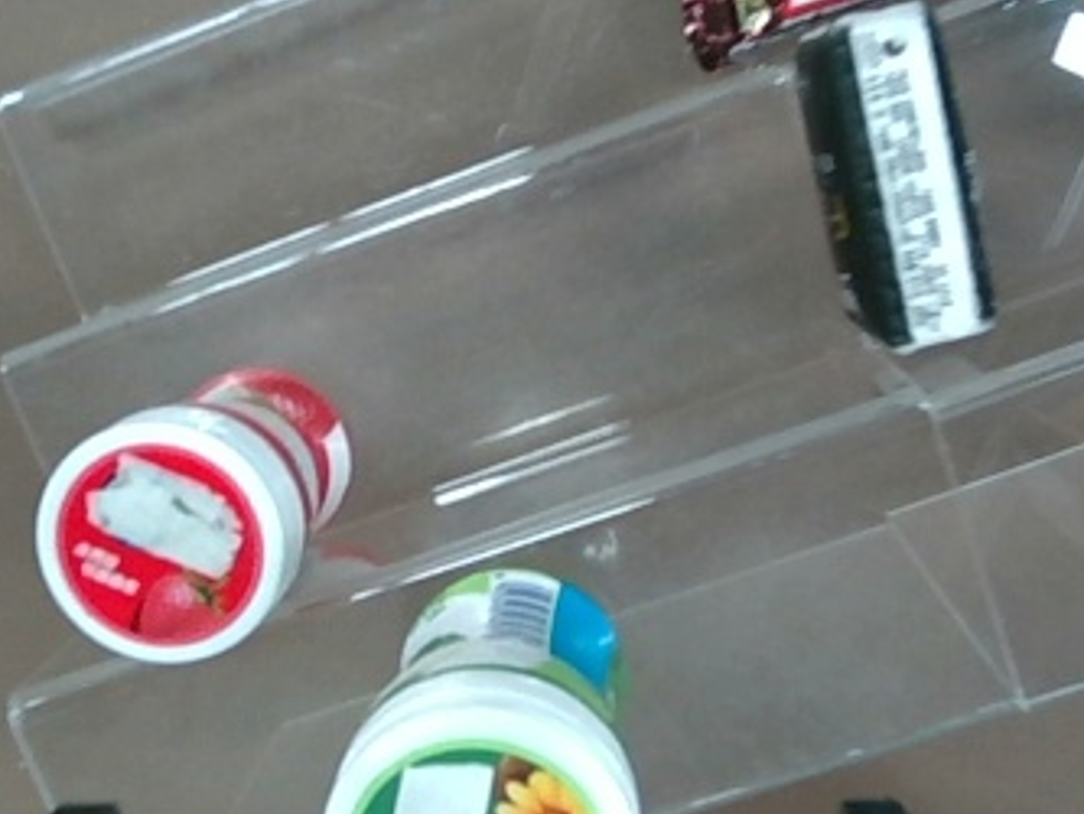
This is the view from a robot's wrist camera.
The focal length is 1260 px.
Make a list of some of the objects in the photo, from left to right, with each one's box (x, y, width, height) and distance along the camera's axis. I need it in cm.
white plastic bottle: [36, 368, 316, 296]; 26.5 cm
Snickers candy bar: [794, 3, 199, 349]; 27.7 cm

